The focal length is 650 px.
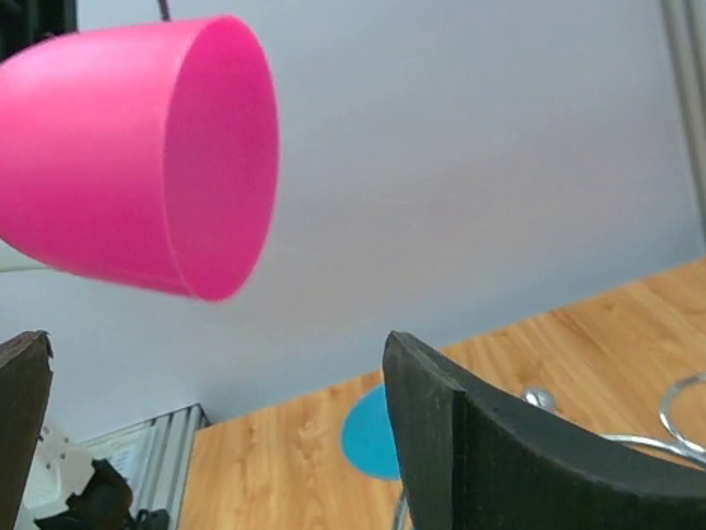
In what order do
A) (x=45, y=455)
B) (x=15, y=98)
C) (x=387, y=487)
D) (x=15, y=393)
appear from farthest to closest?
(x=387, y=487) > (x=45, y=455) > (x=15, y=98) > (x=15, y=393)

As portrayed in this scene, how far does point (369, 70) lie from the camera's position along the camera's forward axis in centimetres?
77.6

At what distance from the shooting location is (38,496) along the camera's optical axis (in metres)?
0.560

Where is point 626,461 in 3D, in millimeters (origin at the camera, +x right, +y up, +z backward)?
(31, -23, -82)

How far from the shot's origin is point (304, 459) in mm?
761

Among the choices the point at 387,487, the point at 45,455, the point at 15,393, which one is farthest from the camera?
the point at 387,487

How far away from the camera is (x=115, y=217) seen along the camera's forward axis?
0.161m

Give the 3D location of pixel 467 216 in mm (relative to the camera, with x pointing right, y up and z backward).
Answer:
(141, 63, -861)

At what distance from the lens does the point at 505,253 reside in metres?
0.887

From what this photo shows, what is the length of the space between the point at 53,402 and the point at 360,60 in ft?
2.162

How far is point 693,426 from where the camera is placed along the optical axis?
2.088 feet

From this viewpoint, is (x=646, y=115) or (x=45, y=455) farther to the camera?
(x=646, y=115)

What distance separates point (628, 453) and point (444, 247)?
797 mm

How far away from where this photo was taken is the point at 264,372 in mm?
926

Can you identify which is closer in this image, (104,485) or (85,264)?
(85,264)

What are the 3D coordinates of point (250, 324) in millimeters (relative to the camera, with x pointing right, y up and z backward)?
(-144, -82, -893)

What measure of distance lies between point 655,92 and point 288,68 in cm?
43.0

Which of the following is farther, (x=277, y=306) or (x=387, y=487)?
(x=277, y=306)

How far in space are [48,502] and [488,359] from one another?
51.8 centimetres

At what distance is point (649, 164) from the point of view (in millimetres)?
857

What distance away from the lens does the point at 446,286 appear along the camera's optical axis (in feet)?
2.945

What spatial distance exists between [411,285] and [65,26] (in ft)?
2.071

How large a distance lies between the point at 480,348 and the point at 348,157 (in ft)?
0.946
